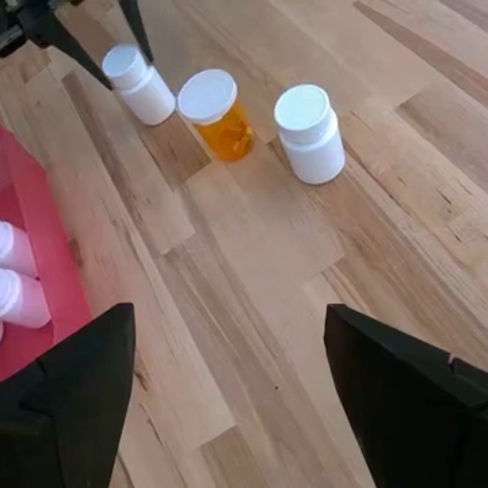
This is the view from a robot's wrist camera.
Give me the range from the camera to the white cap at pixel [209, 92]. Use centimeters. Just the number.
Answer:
32.5
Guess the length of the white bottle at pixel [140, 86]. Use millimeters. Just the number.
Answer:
77
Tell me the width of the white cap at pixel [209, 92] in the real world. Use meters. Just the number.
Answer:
0.044
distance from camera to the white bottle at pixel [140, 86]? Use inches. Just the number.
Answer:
15.0
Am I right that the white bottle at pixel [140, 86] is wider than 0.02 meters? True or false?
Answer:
True.
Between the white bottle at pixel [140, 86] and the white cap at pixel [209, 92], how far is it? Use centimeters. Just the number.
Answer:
8.5
